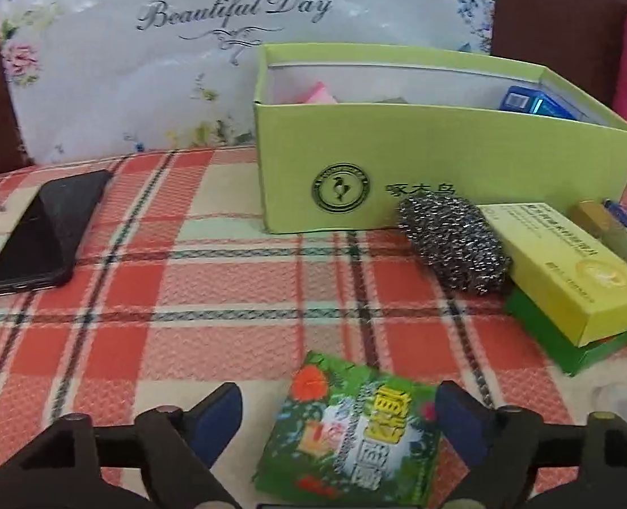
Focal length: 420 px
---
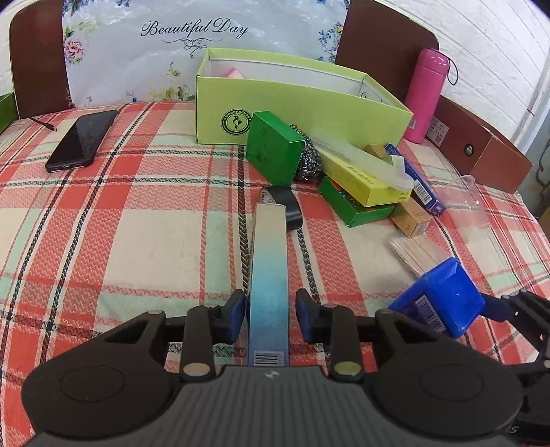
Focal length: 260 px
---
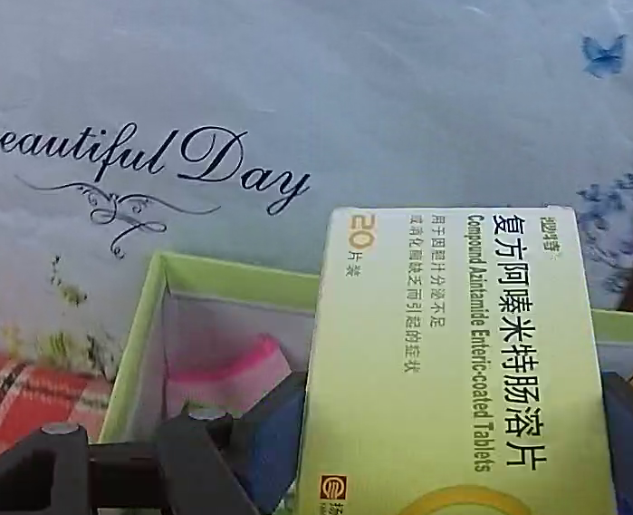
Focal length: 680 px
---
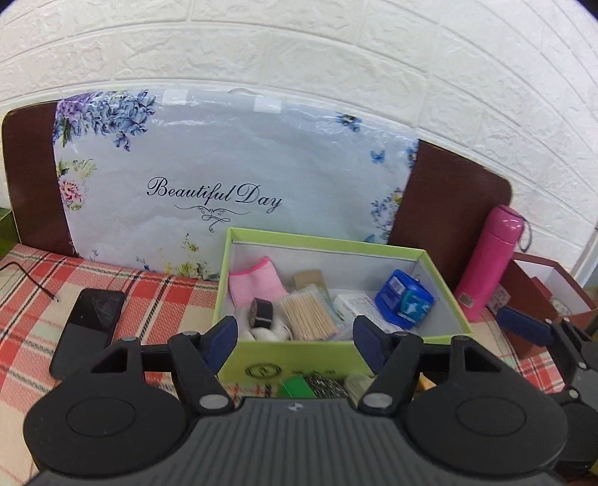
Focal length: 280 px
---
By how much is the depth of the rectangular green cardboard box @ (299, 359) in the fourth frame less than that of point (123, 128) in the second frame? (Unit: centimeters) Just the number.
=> 5
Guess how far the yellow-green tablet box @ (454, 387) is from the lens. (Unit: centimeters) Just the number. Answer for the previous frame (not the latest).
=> 13
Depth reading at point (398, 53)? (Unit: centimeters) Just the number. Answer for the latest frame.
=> 26
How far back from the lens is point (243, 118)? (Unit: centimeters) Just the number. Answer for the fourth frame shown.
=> 28
